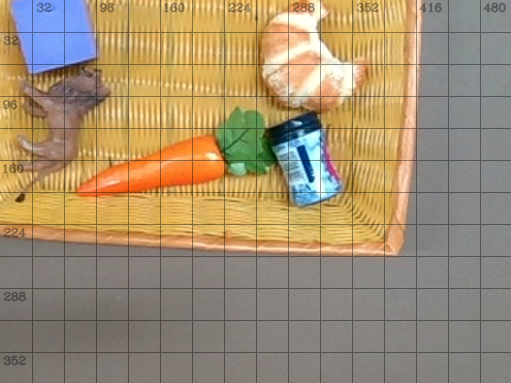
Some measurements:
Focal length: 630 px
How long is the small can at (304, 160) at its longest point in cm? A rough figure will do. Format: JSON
{"estimate_cm": 8}
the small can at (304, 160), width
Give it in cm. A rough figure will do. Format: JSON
{"estimate_cm": 4}
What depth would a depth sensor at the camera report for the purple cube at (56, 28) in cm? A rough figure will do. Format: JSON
{"estimate_cm": 53}
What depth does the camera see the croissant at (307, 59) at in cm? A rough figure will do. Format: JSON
{"estimate_cm": 55}
